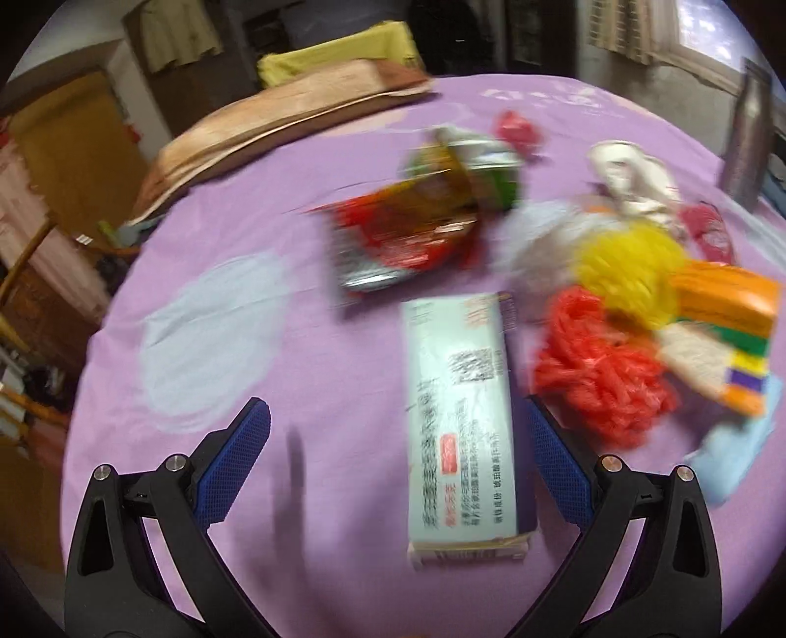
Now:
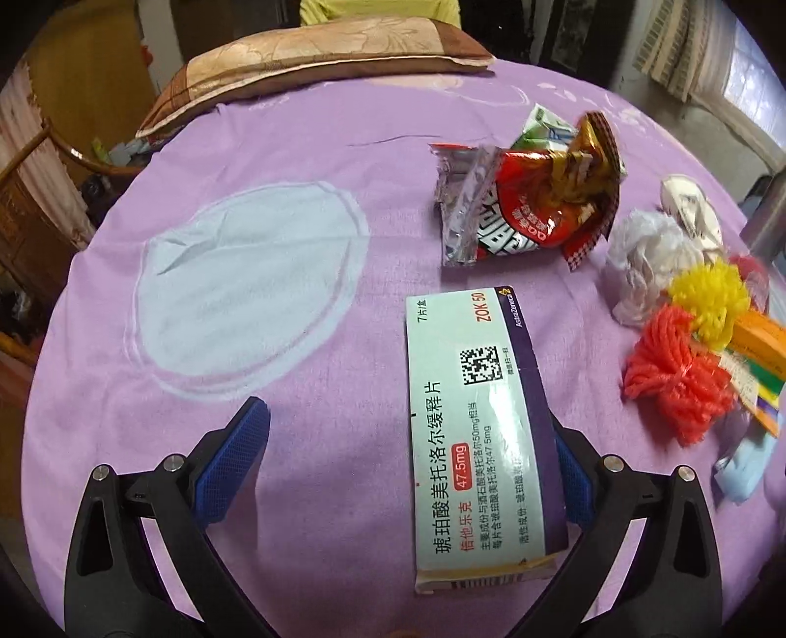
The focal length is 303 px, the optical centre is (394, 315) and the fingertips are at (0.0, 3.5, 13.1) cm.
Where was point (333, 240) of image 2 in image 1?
[262, 303]
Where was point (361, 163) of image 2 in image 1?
[292, 228]
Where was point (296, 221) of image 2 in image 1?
[240, 291]
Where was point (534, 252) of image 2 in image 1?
[419, 277]
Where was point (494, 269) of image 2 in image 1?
[389, 301]
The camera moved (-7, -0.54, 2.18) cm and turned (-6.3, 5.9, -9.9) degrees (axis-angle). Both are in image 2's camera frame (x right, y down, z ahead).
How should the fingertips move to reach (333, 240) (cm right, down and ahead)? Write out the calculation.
Match in image 1: (262, 303)
Lens distortion: too large to triangulate
Depth: about 16.1 cm
Right of the camera: about -3.3 cm
Down from the camera: about -4.2 cm
From the fingertips = (right, down, depth) - fingertips = (-3.3, -4.2, 16.1) - (0.0, 3.5, 13.1) = (-3.3, -7.7, 3.0) cm
Would the fingertips close on that exact spot? no
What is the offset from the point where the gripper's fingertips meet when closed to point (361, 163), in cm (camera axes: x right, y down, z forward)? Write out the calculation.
Match in image 1: (292, 228)
Lens distortion: small
Corrected for the turn = (292, 228) rotated by (6.3, -5.9, 9.9) degrees = (272, 166)
Shift in x = 272 - 361 = -89 px
Pixels from centre = 272 - 394 = -122 px
Depth = (focal length * move right - pixels from centre * move ahead) / shift = (303 * (-7) - (-122) * 2.18) / (-89) = (-2121 - (-265.96)) / (-89) = -1855.04 / (-89) = 20.8 cm
Right of the camera: about -2.5 cm
Down from the camera: about -11.5 cm
From the fingertips = (right, down, depth) - fingertips = (-2.5, -11.5, 20.8) - (0.0, 3.5, 13.1) = (-2.5, -15.0, 7.7) cm
Would the fingertips close on that exact spot? no
